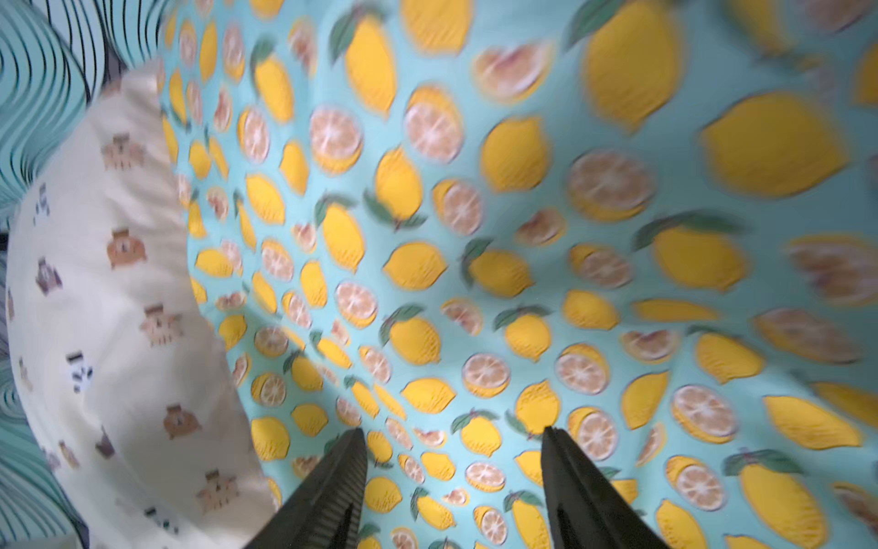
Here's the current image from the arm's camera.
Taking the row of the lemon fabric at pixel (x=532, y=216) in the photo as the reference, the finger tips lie below it.
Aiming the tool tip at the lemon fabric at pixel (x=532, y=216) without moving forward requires 3.2 centimeters to the right and 5.5 centimeters up.
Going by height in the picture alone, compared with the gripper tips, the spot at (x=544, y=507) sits lower.
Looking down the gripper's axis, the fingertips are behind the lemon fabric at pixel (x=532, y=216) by 4.6 centimeters.
